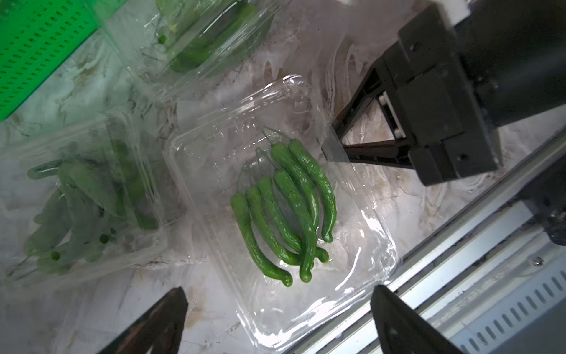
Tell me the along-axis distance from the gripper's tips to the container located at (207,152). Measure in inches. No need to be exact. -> About 6 inches
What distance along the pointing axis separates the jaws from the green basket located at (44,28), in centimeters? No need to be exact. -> About 18 centimeters
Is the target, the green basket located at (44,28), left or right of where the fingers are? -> Left
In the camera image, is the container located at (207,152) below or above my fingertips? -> Above
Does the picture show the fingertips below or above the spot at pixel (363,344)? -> Above
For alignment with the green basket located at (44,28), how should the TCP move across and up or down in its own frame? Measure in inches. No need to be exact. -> 9 inches to the left / 5 inches up
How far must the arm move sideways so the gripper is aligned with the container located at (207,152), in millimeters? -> 85 millimeters to the left
